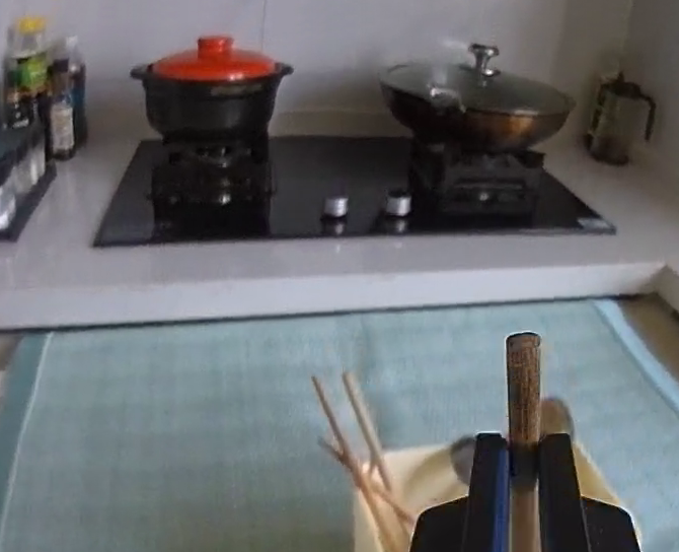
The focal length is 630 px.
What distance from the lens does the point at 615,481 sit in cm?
52.8

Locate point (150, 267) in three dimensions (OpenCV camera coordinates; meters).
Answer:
(-0.231, -0.011, 0.735)

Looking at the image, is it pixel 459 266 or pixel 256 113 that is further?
pixel 256 113

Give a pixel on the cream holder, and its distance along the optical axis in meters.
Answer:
(431,478), 0.401 meters

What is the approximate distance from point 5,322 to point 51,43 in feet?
1.973

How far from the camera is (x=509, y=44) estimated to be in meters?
1.199

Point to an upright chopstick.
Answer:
(523, 422)

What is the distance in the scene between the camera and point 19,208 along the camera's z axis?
83.6 cm

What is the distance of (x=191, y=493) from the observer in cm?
51.7

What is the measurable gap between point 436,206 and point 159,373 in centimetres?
47.8

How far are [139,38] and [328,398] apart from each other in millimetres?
821

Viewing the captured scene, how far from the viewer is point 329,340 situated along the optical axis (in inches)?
28.05

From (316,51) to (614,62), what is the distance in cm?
65.3

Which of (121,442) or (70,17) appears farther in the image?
(70,17)

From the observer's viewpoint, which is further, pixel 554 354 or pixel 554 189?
pixel 554 189

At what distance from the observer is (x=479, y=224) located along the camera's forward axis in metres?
0.873

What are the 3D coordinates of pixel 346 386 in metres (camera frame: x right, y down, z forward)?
(0.005, 0.107, 0.613)

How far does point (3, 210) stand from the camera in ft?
2.545

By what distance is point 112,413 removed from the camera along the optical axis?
23.54 inches
